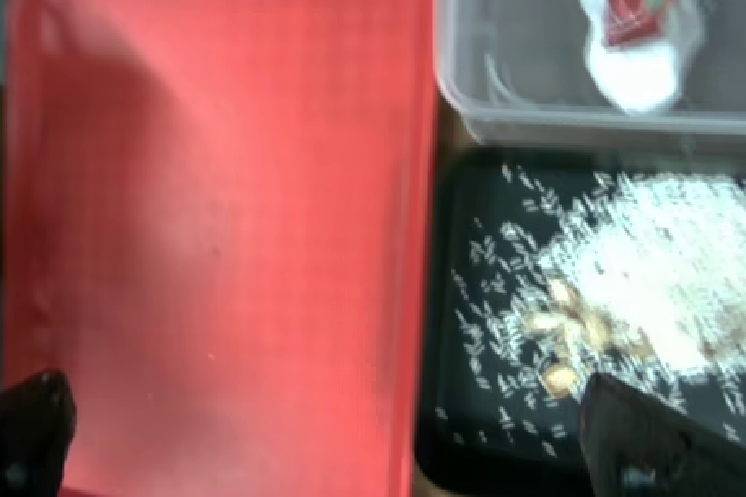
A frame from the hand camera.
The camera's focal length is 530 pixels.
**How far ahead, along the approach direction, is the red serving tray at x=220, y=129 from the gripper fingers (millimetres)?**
about 263mm

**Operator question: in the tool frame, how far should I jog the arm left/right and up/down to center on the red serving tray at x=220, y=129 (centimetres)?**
7.1cm to the left, then 3.0cm down

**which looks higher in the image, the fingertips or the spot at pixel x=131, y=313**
the spot at pixel x=131, y=313

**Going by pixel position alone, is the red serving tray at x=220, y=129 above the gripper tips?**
yes

